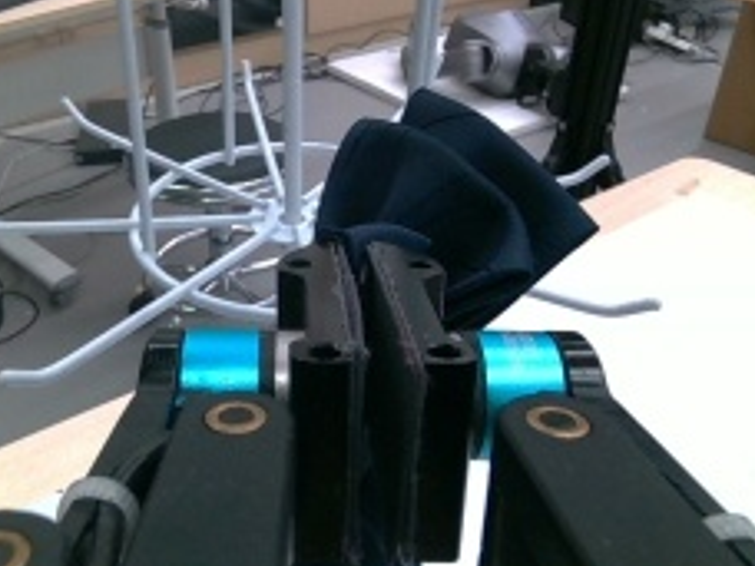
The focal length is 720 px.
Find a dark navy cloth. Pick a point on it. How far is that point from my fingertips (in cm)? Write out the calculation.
Where the fingertips would meet: at (346, 319), depth ≈ 11.4 cm
Dark navy cloth: at (438, 187), depth ≈ 15.2 cm
Ahead = object depth - fingertip depth = 15.2 - 11.4 = 3.8 cm
Right of the fingertips ≈ 2.3 cm
Down from the fingertips ≈ -2.5 cm
Distance = √(ahead² + right² + down²) = √(3.8² + 2.3² + (-2.5)²) = 5.1 cm
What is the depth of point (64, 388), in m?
1.41
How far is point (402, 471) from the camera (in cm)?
8.3
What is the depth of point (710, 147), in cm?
223.1
